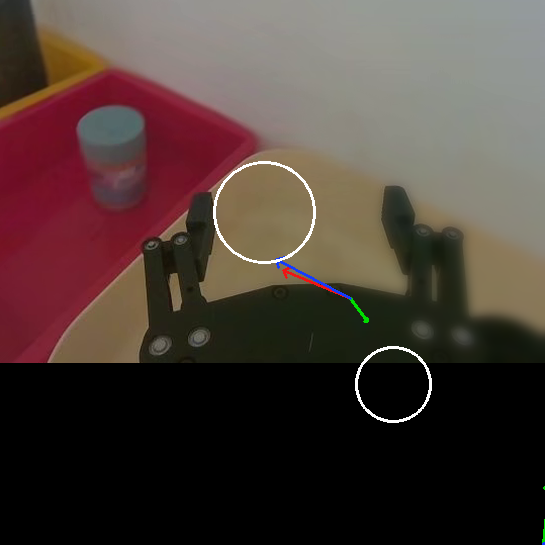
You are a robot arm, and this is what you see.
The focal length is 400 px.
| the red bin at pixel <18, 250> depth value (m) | 0.299 |
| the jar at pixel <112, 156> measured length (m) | 0.086 |
